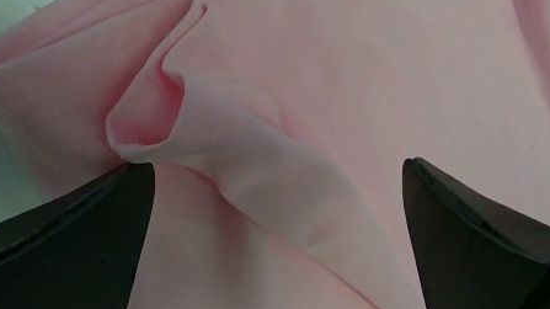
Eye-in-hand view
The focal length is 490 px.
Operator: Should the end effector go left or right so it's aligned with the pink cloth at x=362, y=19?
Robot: right
